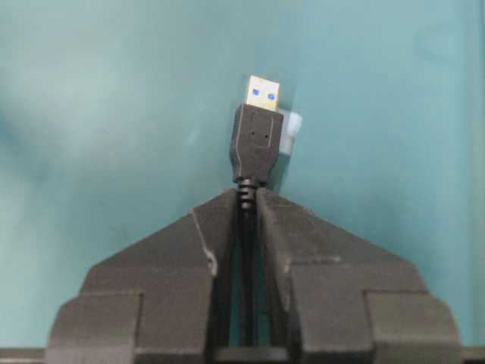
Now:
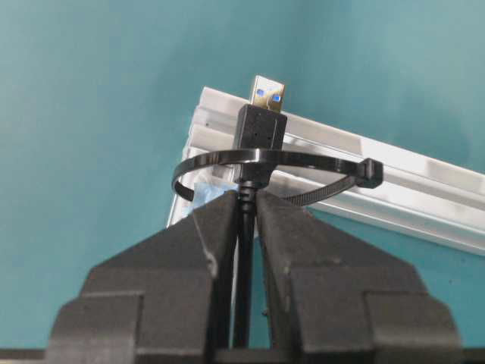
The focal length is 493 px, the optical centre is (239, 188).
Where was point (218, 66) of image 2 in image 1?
out of view
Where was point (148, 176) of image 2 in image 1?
out of view
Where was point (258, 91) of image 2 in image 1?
moved
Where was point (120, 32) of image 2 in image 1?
out of view
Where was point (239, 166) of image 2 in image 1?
moved
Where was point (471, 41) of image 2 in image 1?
out of view
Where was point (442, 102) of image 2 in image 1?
out of view
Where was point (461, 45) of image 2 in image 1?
out of view
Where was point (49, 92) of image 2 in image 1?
out of view
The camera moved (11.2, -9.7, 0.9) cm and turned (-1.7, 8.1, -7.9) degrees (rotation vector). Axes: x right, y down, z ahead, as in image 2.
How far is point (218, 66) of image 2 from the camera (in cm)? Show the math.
Match in image 1: out of view, so can't triangulate
Depth ≈ 24.0 cm
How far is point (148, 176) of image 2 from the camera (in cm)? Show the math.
Match in image 1: out of view, so can't triangulate
Depth ≈ 21.5 cm
